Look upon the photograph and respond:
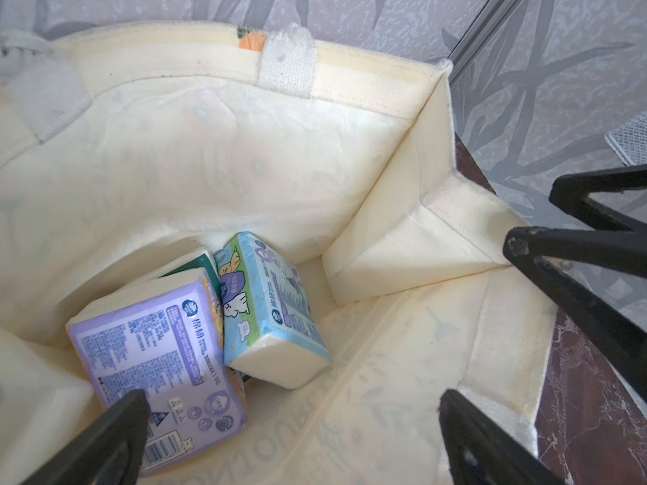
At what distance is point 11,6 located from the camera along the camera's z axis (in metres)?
0.215

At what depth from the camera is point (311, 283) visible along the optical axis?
1.323 feet

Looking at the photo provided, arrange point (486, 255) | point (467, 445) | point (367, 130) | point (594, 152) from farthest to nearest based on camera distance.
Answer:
1. point (594, 152)
2. point (367, 130)
3. point (486, 255)
4. point (467, 445)

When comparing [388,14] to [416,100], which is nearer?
[416,100]

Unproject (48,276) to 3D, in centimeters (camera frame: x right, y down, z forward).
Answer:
(-18.3, 2.1, 17.4)

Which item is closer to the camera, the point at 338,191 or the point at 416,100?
the point at 416,100

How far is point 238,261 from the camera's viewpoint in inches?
11.57

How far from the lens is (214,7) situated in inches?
11.93

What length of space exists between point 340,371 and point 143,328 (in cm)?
16.5

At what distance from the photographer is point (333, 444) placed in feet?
0.665

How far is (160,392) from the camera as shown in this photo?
214 millimetres

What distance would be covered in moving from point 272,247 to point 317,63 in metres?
0.206

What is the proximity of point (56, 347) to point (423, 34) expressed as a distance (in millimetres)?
642

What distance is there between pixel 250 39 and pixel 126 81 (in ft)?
0.271

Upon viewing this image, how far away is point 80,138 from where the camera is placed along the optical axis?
15.4cm

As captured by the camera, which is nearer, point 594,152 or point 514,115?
point 594,152

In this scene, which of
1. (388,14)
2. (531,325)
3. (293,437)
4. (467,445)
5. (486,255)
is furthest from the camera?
(388,14)

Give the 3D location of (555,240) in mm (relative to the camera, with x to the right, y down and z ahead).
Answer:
(98, -1, 133)

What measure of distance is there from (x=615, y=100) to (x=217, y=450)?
0.669 m

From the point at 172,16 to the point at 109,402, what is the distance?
34.6cm

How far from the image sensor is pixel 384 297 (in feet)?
0.947

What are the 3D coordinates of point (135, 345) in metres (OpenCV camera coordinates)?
(-0.142, 0.073, 0.204)

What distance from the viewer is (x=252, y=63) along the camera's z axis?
0.194 metres
